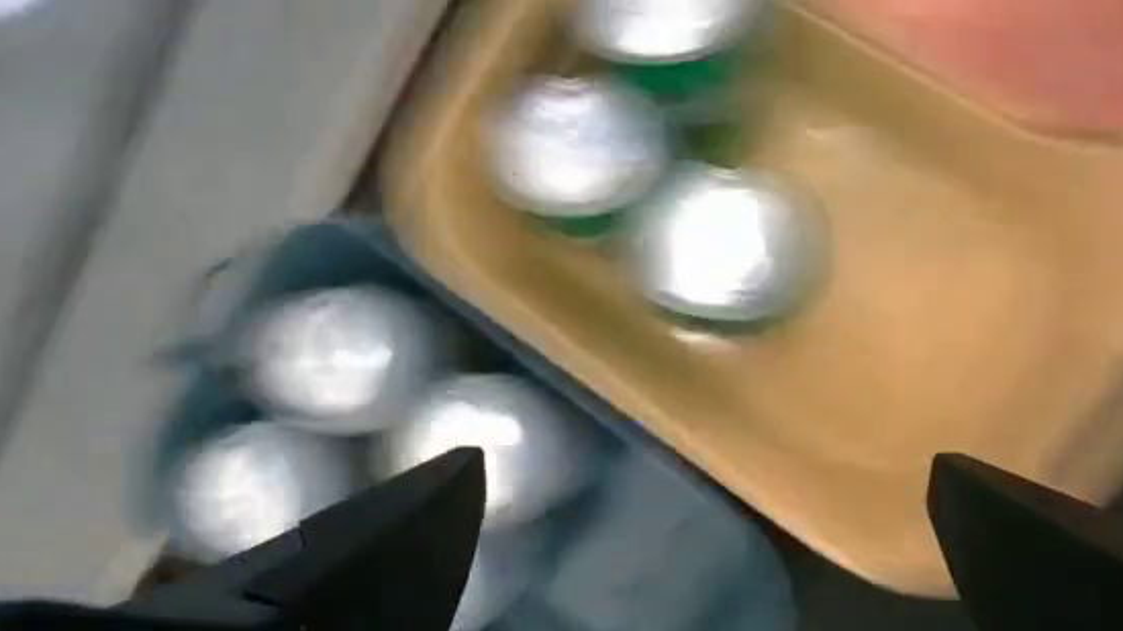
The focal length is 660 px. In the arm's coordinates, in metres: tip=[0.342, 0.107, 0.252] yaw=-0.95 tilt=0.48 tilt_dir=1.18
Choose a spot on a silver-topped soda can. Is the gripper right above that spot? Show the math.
Silver-topped soda can: at (576, 135)
Going straight down, the gripper lands at: (795, 429)
Offset right in the image ≈ -0.067 m
Offset up in the image ≈ 0.109 m
Image right, in the arm's axes = (cos(yaw), sin(yaw)) = (cos(-0.95), sin(-0.95)) = (0.582, -0.813)
Image up, in the arm's axes = (-sin(yaw), cos(yaw)) = (0.813, 0.582)
Move = offset right × image right + offset up × image up = -0.067 × (0.582, -0.813) + 0.109 × (0.813, 0.582) = (0.050, 0.118) m
New position = tip + move = (0.342, 0.107) + (0.050, 0.118) = (0.392, 0.225) m
Distance to move = √(0.050² + 0.118²) = 0.128 m
Lined up (within 0.02 m)? 0.128 ≥ 0.02, so no
